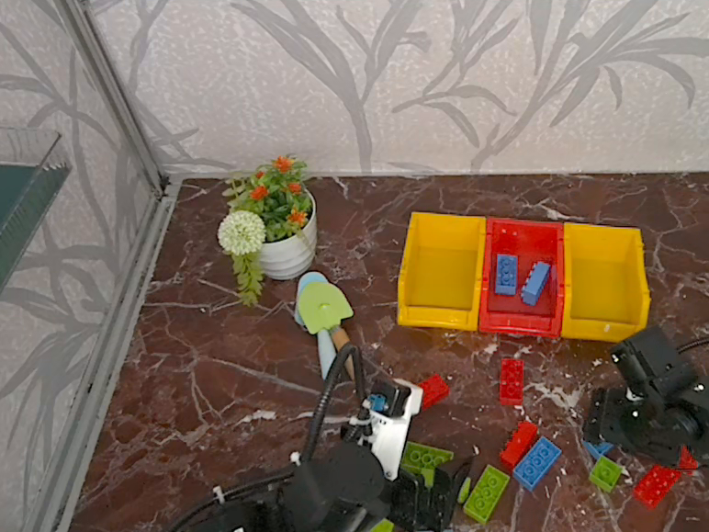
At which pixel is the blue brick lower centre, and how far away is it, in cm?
(532, 470), 87.2 cm
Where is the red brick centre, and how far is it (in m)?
(526, 434), 0.907 m
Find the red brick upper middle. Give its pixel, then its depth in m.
(512, 369), 0.975 m
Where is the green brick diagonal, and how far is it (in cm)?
(489, 491), 85.1 cm
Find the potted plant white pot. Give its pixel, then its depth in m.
(267, 232), 0.981 m
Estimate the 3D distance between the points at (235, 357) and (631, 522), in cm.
59.3
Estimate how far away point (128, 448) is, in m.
0.913
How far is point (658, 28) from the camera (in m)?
1.048
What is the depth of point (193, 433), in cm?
92.2
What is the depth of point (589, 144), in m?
1.230
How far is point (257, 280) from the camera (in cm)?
96.9
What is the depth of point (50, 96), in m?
0.964
